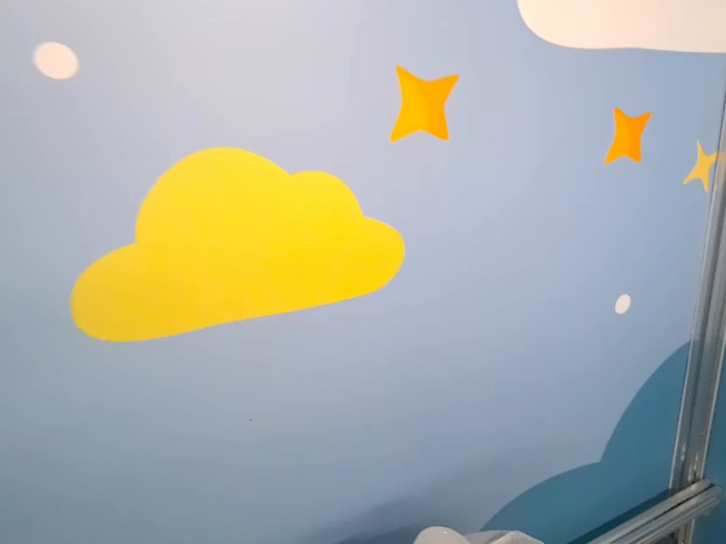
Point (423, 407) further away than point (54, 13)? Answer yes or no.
yes

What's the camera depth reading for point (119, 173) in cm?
42.0 centimetres

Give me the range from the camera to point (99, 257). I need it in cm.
43.1 centimetres

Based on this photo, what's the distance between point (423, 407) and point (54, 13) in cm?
41.1 centimetres

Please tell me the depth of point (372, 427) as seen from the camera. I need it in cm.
55.9 centimetres

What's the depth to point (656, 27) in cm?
54.4 centimetres

